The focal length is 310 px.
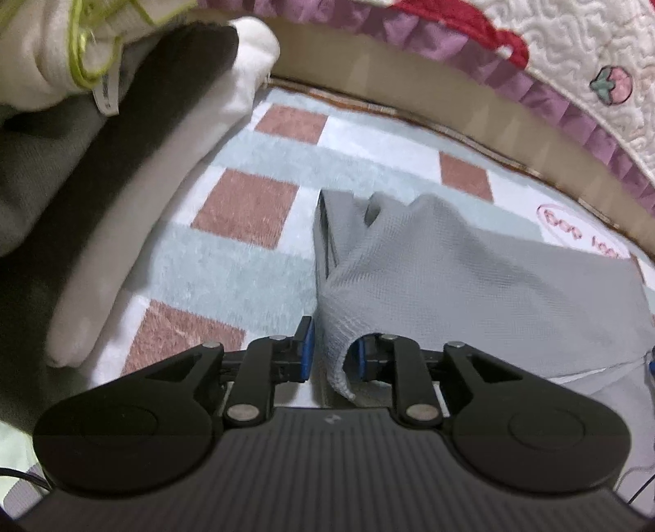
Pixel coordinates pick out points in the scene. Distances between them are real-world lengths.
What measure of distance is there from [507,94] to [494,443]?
0.404 metres

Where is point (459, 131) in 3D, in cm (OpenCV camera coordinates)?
(18.1, -16.9, 37.7)

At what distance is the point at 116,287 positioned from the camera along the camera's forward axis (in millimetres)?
157

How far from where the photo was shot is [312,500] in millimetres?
38

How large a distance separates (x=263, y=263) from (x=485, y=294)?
15.7 centimetres

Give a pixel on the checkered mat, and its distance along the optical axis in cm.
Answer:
[245, 204], 23.6 cm

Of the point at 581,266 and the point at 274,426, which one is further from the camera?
the point at 581,266

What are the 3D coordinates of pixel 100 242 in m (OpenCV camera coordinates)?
(-0.128, -0.006, 0.135)

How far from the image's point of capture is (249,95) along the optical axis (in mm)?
276

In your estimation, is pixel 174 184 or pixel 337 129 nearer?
pixel 174 184

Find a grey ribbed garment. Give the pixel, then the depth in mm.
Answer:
(470, 278), 195 mm

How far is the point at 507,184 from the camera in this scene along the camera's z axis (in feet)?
1.112

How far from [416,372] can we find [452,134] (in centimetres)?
37.8

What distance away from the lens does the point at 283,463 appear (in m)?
0.046

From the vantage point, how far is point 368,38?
1.008 ft

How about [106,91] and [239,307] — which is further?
[239,307]

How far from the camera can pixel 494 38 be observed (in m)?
0.247

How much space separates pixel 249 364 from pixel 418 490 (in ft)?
0.196

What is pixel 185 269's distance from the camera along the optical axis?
19.5 cm
